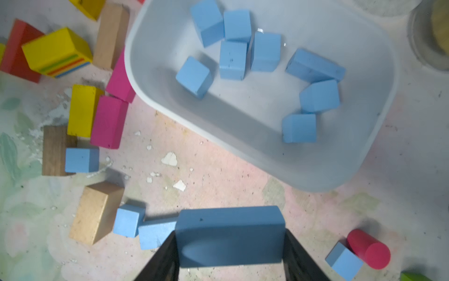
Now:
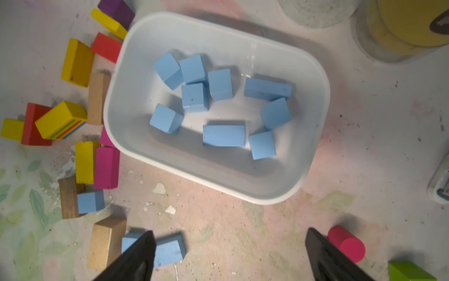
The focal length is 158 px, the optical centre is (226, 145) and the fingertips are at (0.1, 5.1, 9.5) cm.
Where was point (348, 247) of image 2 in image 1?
[373, 253]
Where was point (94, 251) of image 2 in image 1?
[81, 219]
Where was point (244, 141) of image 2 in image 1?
[278, 122]
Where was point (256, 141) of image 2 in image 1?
[296, 122]
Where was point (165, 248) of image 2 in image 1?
[168, 228]
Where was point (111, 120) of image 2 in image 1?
[133, 61]
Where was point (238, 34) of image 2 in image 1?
out of view
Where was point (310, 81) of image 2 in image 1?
[372, 66]
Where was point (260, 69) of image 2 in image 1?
[310, 44]
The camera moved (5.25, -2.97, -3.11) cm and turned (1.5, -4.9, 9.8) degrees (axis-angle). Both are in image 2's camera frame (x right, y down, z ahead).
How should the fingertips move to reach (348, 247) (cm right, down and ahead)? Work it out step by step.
In image 1: (373, 253)
Lens distortion: small
Corrected for the turn = (373, 253) rotated by (-1.5, 4.9, -9.8) degrees = (423, 239)
Disparity in x = 423 - 348 = 75 px
Pixels from centre = 423 - 226 = 197 px
Depth = (focal length × move right - pixels from centre × move ahead) / disparity = (158 × 5.25 - 197 × (-3.11)) / 75 = (829.5 - (-612.67)) / 75 = 1442.17 / 75 = 19.2 cm
Right of the camera ≈ 14.8 cm
Down from the camera ≈ 11.6 cm
Offset = (right, down, depth) - fingertips = (14.8, 11.6, 19.2) - (0.1, 5.1, 9.5) = (14.7, 6.5, 9.7) cm
Between the fingers? no
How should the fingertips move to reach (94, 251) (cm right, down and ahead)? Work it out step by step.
In image 1: (81, 219)
Lens distortion: small
Corrected for the turn = (81, 219) rotated by (-1.5, 4.9, -9.8) degrees = (116, 240)
Disparity in x = 116 - 94 = 22 px
Pixels from centre = 116 - 226 = -110 px
Depth = (focal length × move right - pixels from centre × move ahead) / disparity = (158 × 5.25 - (-110) × (-3.11)) / 22 = (829.5 - 342.1) / 22 = 487.4 / 22 = 22.2 cm
Right of the camera ≈ -18.7 cm
Down from the camera ≈ 13.9 cm
Offset = (right, down, depth) - fingertips = (-18.7, 13.9, 22.2) - (0.1, 5.1, 9.5) = (-18.8, 8.8, 12.7) cm
Between the fingers? no
